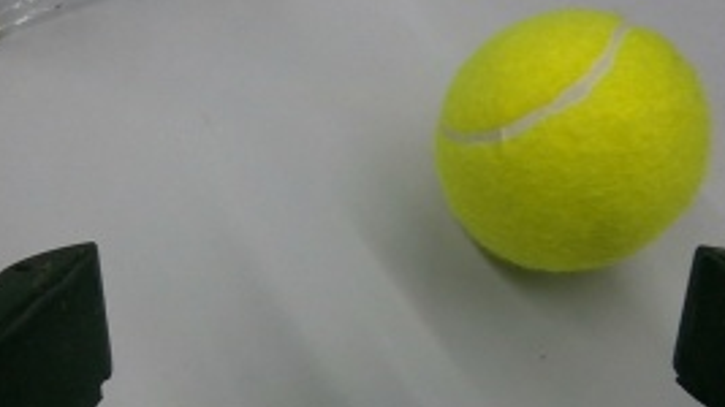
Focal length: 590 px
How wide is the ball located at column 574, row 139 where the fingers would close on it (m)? 0.062 meters.
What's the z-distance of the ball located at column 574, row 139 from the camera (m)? 0.124 meters.
